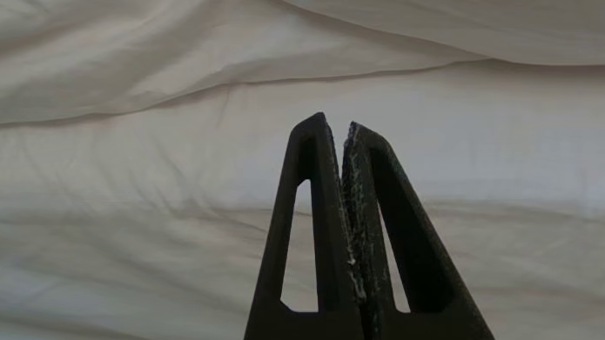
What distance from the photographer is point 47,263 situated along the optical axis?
366mm

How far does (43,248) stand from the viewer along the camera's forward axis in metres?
0.36

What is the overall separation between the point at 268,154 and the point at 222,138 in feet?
0.10

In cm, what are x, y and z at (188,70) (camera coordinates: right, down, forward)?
(-7.0, -6.1, 34.5)

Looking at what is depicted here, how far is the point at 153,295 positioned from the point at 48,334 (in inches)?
3.90

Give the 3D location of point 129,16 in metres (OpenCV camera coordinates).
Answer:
(-0.102, -0.090, 0.329)

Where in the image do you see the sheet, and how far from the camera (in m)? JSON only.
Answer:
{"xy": [3, 269], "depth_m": 0.369}

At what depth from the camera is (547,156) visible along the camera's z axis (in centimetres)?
35.0

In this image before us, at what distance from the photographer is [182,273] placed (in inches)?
14.45

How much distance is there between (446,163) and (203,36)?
0.548ft

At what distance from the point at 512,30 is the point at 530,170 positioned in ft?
0.28

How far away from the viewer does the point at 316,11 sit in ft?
1.07

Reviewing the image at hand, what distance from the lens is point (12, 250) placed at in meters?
0.36

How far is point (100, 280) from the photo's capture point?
374 millimetres

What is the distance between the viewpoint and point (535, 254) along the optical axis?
0.36 m
